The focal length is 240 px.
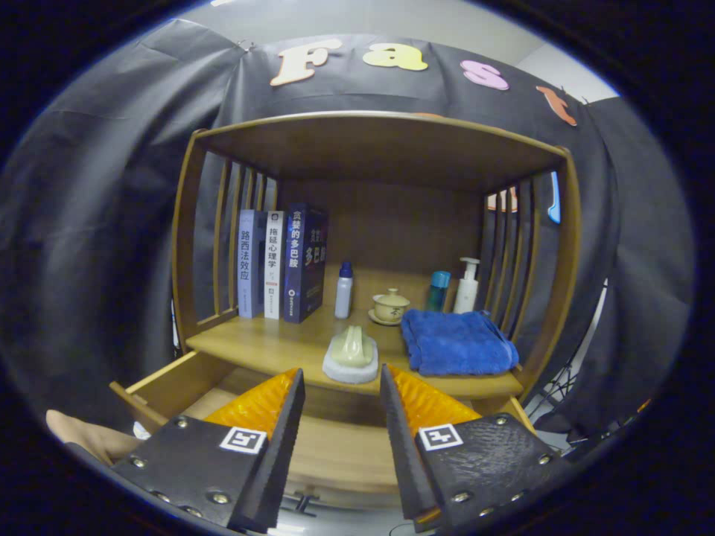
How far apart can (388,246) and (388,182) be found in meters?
0.182

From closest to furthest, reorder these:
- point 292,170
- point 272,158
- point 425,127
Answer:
1. point 425,127
2. point 272,158
3. point 292,170

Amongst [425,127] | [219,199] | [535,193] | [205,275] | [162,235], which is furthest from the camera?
[205,275]

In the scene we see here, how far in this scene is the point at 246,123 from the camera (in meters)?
0.270

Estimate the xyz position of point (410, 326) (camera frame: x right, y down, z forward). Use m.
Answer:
(0.093, 0.116, 0.406)

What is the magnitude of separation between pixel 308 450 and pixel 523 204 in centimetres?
57.4

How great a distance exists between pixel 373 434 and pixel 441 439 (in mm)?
316

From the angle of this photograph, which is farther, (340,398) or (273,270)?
(273,270)

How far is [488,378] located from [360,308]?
1.266 feet

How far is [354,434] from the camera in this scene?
0.284m

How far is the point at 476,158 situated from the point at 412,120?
0.149 metres

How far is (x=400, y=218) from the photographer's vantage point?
0.592 meters

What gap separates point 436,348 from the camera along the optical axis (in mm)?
314

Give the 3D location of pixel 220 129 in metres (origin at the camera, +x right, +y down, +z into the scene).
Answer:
(-0.208, -0.252, 0.275)

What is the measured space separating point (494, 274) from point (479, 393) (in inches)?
11.69

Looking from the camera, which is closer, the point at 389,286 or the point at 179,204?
the point at 179,204

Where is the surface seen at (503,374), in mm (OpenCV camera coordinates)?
(236, 191, 302)

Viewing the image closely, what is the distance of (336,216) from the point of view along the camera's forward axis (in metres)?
0.613

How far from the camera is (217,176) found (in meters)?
0.658

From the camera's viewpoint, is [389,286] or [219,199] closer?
[219,199]

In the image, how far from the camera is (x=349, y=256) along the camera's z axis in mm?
621

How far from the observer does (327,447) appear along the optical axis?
9.93 inches

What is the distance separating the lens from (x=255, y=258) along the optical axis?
462 mm
